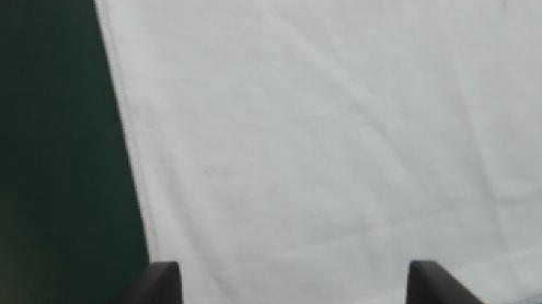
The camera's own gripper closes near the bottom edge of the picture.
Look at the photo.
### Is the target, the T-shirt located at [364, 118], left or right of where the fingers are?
The answer is right.

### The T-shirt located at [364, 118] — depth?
I'd estimate 25.6 centimetres.

